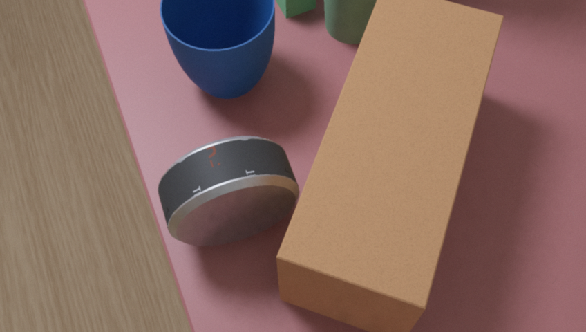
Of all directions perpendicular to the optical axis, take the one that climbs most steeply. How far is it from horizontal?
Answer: ~27°
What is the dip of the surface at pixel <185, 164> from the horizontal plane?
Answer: ~29°
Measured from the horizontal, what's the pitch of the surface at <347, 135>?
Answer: ~0°
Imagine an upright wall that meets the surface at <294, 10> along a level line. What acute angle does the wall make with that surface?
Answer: ~0°
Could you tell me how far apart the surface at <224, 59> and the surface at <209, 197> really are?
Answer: ~0.11 m
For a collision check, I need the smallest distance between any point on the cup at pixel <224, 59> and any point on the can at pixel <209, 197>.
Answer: ~0.06 m
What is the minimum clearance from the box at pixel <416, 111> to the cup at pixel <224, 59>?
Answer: ~0.06 m
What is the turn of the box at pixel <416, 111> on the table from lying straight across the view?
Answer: ~70°
